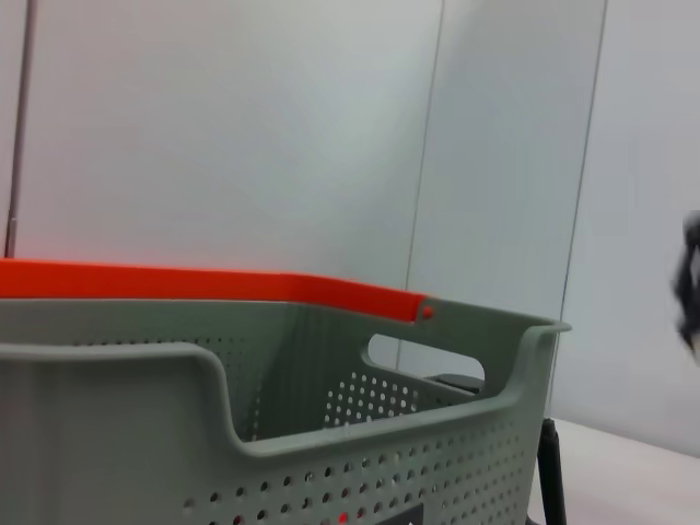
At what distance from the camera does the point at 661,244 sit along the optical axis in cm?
88.9

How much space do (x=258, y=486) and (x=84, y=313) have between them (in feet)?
0.828

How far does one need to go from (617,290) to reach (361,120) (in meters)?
0.498

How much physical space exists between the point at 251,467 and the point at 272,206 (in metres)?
0.354

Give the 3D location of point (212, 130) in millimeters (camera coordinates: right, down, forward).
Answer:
(-100, -105, 512)

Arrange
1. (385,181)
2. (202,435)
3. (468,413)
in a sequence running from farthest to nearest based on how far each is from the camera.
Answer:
(385,181) → (468,413) → (202,435)

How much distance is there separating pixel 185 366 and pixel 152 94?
31.8 centimetres

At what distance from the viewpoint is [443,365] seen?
0.771m

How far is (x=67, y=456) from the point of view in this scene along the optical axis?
19.2 centimetres

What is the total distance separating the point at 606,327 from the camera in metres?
0.934

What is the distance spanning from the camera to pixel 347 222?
2.065ft

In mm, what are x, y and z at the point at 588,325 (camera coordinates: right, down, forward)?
(348, 83, 951)

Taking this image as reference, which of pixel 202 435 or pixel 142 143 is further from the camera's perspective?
pixel 142 143

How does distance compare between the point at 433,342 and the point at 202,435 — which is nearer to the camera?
the point at 202,435

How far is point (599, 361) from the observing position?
940 millimetres

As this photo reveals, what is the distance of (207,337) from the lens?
507 mm

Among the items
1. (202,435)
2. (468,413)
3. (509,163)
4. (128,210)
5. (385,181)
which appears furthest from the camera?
(509,163)

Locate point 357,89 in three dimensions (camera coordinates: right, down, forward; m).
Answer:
(0.013, -0.165, 0.618)

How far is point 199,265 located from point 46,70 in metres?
0.172

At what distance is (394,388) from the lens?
0.516 metres

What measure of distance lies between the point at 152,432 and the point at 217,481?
3.2cm

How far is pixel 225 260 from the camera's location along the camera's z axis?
0.534m
